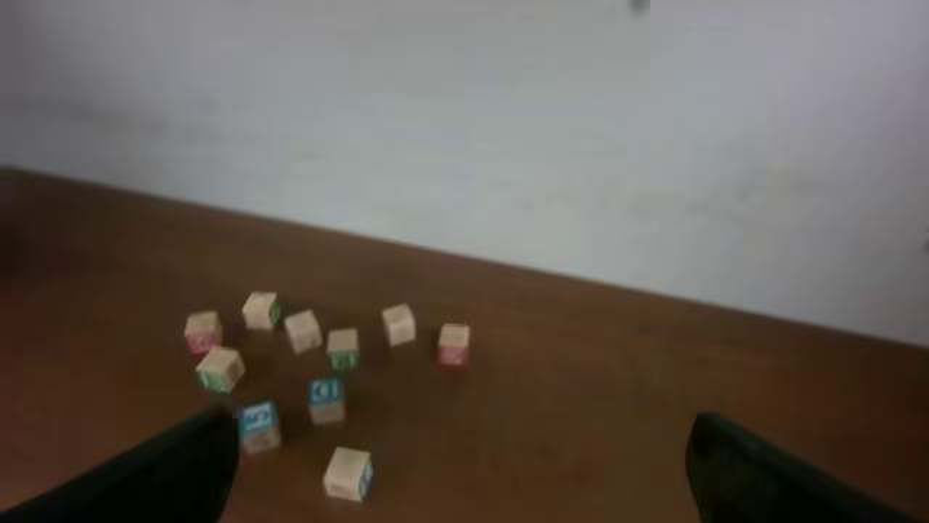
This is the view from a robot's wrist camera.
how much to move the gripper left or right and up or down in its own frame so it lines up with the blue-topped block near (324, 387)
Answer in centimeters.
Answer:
13.4 centimeters left, then 23.1 centimeters down
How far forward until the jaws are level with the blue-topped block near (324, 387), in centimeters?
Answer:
29.1 centimeters
